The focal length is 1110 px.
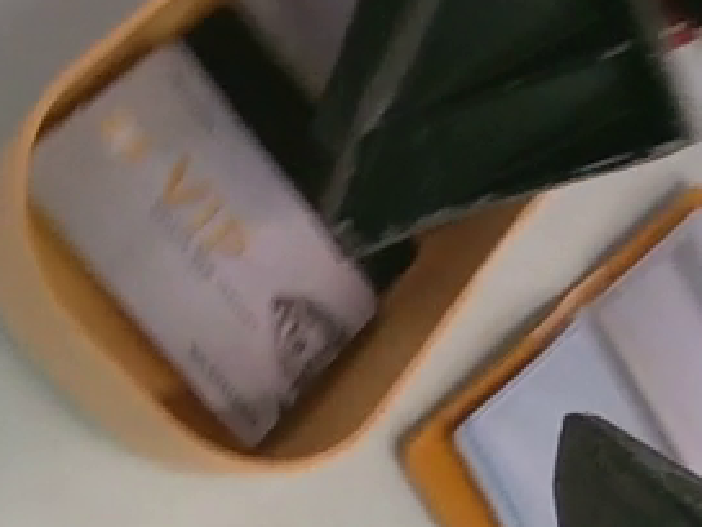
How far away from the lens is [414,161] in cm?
24.1

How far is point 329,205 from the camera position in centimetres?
24.9

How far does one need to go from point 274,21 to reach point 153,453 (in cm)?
11.8

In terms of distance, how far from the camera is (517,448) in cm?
31.6

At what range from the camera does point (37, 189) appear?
248 mm

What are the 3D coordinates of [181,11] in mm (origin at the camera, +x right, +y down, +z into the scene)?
(-42, -61, 270)

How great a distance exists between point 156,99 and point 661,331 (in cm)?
17.9

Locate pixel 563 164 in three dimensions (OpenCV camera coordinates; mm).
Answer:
(43, -20, 234)

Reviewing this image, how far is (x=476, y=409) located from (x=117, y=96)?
0.133 m

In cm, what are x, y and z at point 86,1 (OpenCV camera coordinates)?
(-6.9, -6.7, 28.4)

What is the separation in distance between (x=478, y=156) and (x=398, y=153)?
17mm

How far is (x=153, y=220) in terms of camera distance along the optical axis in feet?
0.862

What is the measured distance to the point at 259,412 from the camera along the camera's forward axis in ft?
0.872

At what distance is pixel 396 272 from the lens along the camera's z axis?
0.974ft

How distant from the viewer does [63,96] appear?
244 millimetres

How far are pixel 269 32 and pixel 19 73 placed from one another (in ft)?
0.218

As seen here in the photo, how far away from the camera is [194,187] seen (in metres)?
0.270
